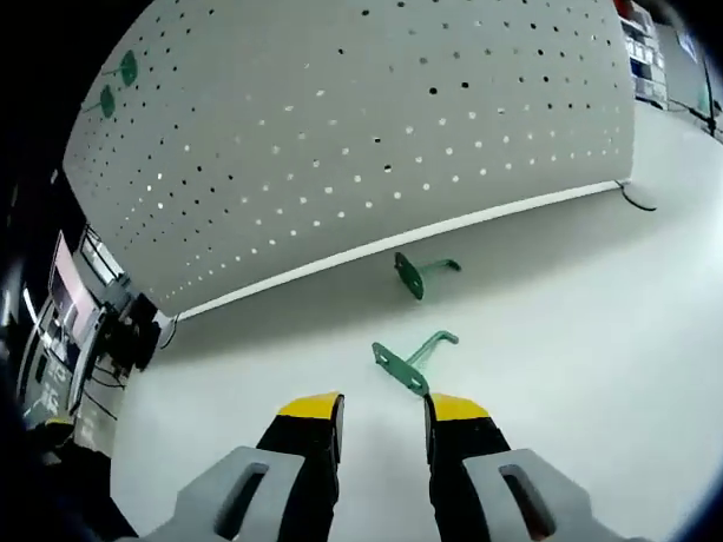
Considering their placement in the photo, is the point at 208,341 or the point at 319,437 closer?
the point at 319,437

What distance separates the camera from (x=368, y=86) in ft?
0.468

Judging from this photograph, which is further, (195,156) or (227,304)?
(227,304)

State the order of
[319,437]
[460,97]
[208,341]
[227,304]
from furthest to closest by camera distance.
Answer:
1. [227,304]
2. [208,341]
3. [460,97]
4. [319,437]

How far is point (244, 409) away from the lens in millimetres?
165

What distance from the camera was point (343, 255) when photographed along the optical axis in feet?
0.835

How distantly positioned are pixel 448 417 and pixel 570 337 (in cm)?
9.8

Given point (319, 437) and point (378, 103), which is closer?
point (319, 437)

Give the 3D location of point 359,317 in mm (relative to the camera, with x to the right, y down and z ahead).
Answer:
(-2, 36, 190)

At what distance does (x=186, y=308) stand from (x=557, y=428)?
438 millimetres

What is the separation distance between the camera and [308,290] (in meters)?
0.242

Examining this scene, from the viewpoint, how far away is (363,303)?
199 millimetres

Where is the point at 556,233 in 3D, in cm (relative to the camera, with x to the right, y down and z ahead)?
(16.5, -3.4, 16.4)

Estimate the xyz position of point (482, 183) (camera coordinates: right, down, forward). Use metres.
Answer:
(0.104, -0.078, 0.189)

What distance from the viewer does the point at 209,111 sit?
146 millimetres

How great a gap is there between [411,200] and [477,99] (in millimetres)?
105

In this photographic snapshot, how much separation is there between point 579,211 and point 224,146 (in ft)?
1.081

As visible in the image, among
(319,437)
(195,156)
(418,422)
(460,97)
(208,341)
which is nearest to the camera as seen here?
(319,437)

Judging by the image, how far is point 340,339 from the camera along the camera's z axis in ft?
0.594

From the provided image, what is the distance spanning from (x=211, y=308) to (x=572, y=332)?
0.395 m

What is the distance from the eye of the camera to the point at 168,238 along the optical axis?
9.04 inches

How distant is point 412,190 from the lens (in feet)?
0.651

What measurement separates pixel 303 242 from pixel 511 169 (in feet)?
0.670
